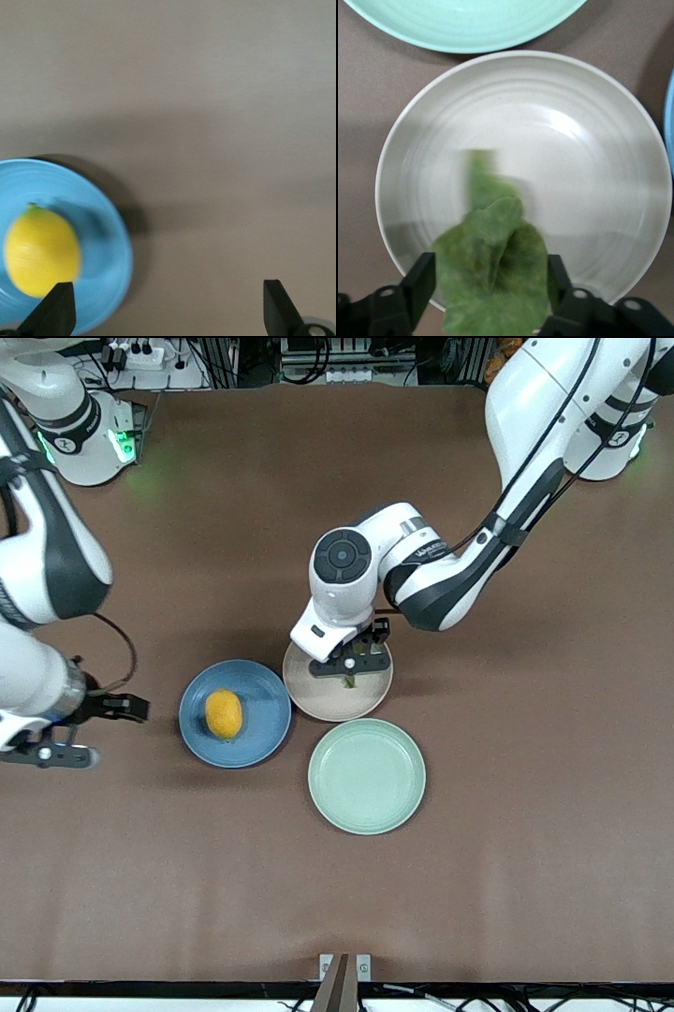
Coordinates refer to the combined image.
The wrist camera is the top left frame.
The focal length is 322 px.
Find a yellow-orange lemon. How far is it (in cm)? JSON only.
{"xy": [42, 252], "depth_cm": 28.7}
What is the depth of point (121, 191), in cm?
33.3
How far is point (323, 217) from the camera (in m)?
0.330
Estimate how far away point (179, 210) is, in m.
0.334
